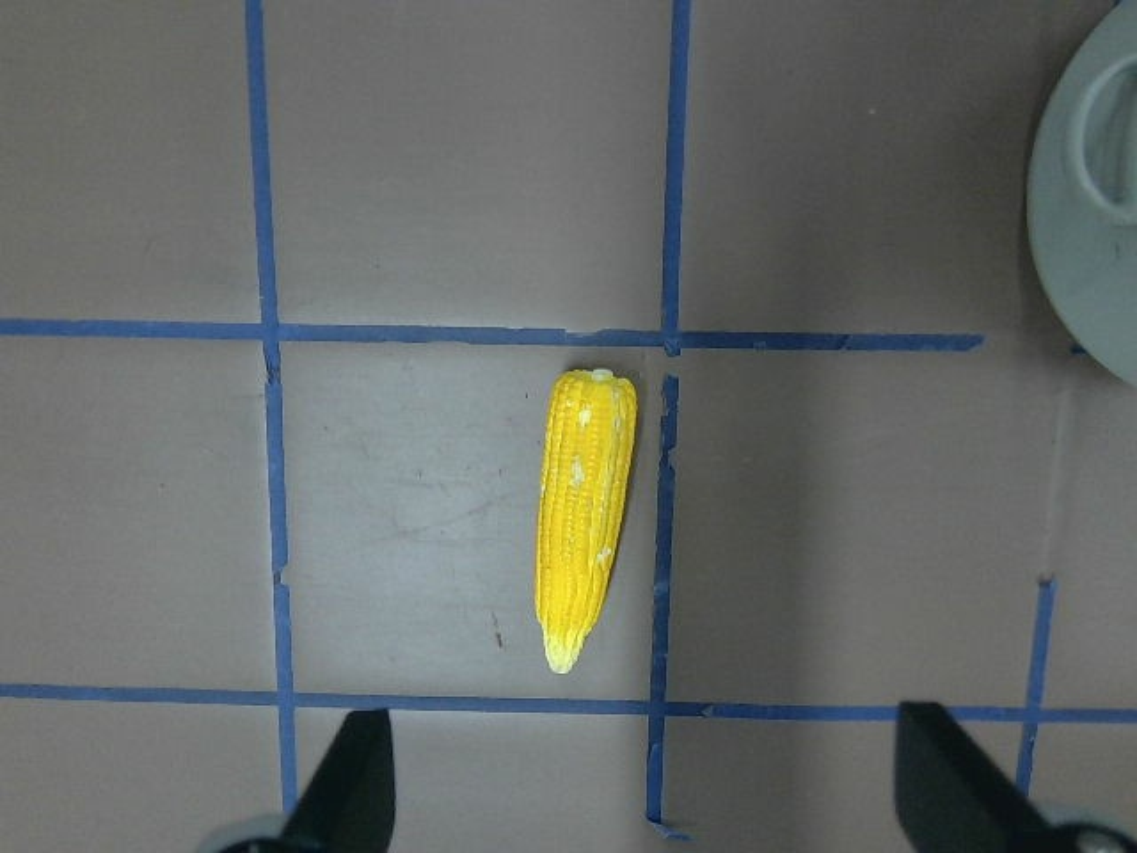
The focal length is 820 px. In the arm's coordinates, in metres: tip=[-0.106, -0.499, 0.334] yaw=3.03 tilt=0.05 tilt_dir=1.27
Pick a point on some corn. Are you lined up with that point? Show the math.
Corn: at (587, 516)
Where the gripper would land: (604, 450)
Gap right in the image ≈ -0.011 m
Gap up in the image ≈ -0.037 m
Image right, in the arm's axes = (cos(yaw), sin(yaw)) = (cos(3.03), sin(3.03)) = (-0.994, 0.111)
Image up, in the arm's axes = (-sin(yaw), cos(yaw)) = (-0.111, -0.994)
Move = gap right × image right + gap up × image up = -0.011 × (-0.994, 0.111) + (-0.037) × (-0.111, -0.994) = (0.015, 0.036) m
Target = tip + move = (-0.106, -0.499) + (0.015, 0.036) = (-0.091, -0.463) m
Distance to move = √(0.015² + 0.036²) = 0.039 m
Lined up (within 0.02 m)? 0.039 ≥ 0.02, so no
